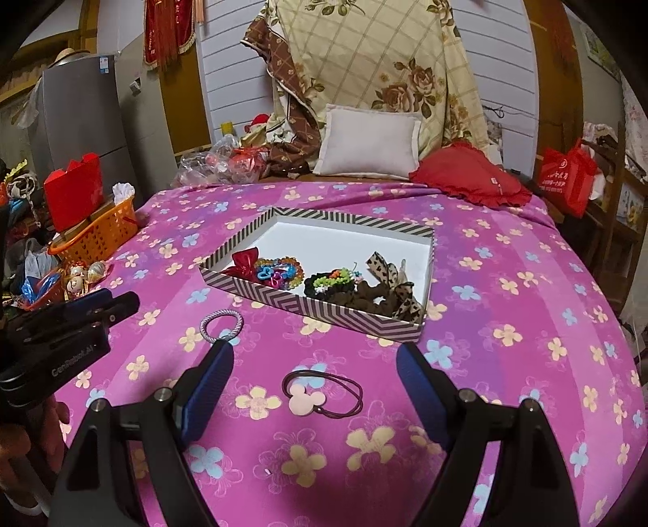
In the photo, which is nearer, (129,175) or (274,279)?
(274,279)

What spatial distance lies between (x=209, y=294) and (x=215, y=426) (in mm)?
212

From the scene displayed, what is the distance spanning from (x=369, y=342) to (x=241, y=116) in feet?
4.303

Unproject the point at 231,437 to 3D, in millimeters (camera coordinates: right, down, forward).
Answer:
(-77, 152, 191)

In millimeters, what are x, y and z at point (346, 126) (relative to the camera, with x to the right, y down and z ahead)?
(141, -629, 890)

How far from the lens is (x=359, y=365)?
9.70 inches

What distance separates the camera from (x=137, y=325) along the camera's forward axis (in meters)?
0.318

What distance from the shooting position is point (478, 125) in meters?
0.677

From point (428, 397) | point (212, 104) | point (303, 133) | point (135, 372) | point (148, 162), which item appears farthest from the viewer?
point (148, 162)

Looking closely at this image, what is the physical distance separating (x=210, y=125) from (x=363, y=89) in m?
0.868

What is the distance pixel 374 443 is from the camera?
17.7cm

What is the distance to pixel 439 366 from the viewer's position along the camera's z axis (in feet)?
0.748

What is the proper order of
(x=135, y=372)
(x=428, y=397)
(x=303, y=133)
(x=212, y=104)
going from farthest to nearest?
(x=212, y=104) > (x=303, y=133) > (x=135, y=372) > (x=428, y=397)

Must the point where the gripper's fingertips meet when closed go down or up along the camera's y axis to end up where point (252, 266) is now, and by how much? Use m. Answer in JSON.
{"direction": "up", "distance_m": 0.053}

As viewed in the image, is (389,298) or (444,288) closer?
(389,298)

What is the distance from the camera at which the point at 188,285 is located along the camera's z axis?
0.386 meters

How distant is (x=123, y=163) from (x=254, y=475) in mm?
1677

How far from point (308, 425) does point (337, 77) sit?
1154 mm

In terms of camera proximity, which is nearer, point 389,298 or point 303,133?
point 389,298

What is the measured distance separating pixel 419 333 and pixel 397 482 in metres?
0.152

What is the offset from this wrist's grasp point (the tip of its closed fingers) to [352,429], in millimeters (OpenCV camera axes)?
(35, 100, 63)

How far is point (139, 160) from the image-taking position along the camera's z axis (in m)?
1.401

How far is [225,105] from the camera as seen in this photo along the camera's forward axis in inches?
41.66

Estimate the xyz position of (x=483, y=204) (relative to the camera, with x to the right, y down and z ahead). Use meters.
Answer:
(0.459, -0.195, 0.531)

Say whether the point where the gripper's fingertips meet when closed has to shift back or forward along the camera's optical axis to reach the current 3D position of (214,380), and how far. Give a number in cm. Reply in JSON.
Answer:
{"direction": "back", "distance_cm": 4.0}

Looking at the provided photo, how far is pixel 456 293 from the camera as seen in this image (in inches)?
12.18

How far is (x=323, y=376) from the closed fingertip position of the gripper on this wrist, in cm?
12.8
